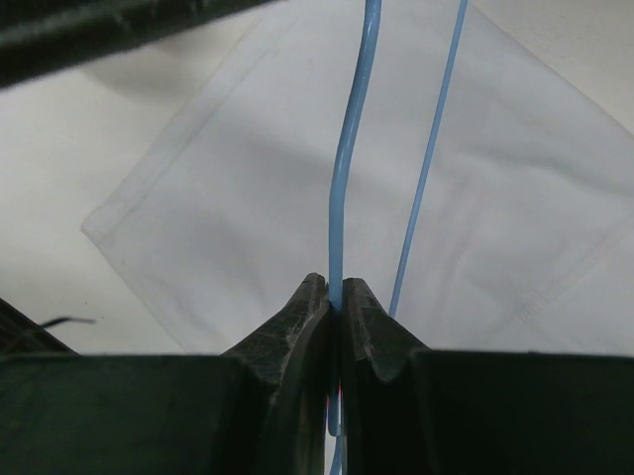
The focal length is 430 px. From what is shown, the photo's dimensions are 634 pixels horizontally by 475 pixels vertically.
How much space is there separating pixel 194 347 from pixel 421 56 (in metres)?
0.263

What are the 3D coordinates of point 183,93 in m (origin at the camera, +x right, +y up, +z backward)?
(-0.102, 0.111, -0.332)

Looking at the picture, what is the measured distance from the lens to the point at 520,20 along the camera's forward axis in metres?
0.278

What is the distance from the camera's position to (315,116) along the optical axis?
1.003 ft

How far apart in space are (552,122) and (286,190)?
0.602 ft

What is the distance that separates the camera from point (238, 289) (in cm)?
31.1

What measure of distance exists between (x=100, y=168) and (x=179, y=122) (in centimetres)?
7.5

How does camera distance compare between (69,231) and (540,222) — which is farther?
(69,231)

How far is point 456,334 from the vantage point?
27.3 centimetres

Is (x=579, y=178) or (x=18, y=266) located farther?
(x=18, y=266)

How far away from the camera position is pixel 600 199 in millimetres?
258

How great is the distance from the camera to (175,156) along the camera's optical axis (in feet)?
1.080

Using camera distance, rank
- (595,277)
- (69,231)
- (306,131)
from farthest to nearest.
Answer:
(69,231) > (306,131) > (595,277)

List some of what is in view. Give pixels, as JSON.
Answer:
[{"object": "blue hanger", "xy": [340, 188]}]

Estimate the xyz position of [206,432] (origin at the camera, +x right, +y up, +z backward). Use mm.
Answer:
(-9, -15, -34)

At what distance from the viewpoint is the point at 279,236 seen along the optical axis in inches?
12.04

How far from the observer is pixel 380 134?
294 millimetres

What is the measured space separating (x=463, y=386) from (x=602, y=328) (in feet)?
0.919
